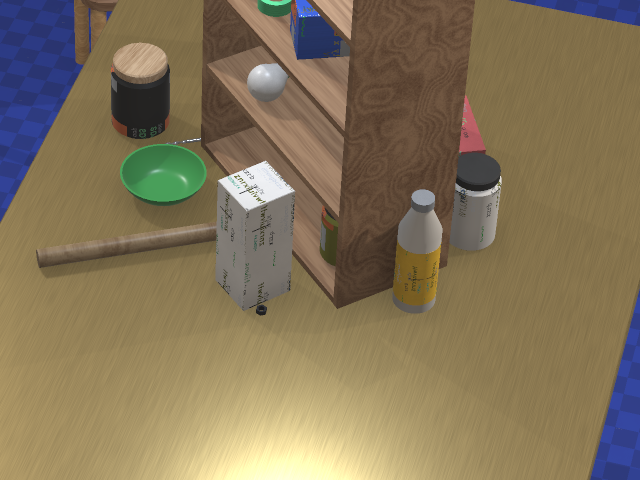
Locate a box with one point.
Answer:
(254, 235)

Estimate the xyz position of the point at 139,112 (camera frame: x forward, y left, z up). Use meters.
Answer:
(3.660, 0.248, 0.175)

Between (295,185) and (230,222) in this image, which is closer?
(230,222)

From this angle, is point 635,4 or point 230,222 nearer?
point 230,222

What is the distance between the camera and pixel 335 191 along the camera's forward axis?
341.0cm

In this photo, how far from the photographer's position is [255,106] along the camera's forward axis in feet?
11.567

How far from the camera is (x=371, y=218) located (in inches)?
133.60

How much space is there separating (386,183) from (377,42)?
0.242 metres

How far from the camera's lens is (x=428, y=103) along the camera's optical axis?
130.36 inches

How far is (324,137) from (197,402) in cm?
40.1

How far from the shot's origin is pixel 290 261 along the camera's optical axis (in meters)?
3.456

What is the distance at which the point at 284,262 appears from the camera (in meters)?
3.449

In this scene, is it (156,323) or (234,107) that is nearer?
(156,323)

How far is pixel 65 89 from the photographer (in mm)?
5197

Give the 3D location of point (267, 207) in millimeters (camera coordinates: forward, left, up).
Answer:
(3360, 66, 41)

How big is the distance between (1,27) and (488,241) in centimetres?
201.4

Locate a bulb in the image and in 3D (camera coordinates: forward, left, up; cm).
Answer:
(267, 82), at (349.8, 6.9, 20.7)

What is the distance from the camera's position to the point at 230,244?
3420 mm

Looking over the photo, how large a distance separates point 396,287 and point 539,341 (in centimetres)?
19.8
